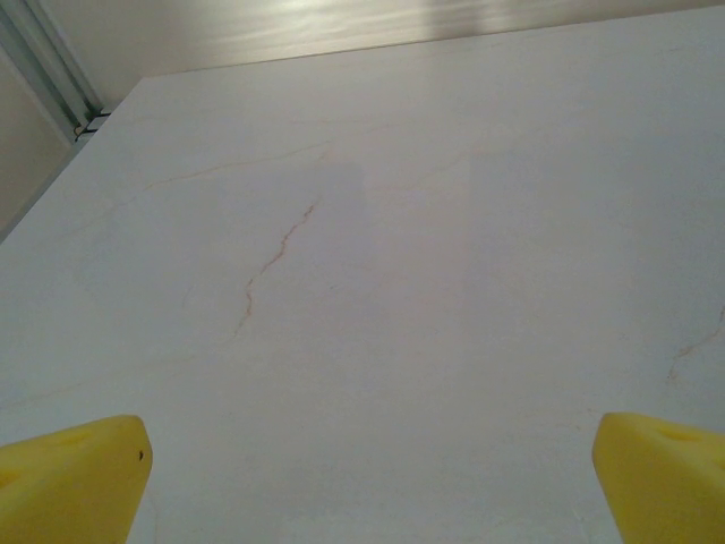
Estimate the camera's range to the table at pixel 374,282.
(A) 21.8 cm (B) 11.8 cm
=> (A)
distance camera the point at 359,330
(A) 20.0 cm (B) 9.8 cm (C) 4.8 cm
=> (A)
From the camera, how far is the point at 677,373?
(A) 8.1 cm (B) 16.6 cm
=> (B)
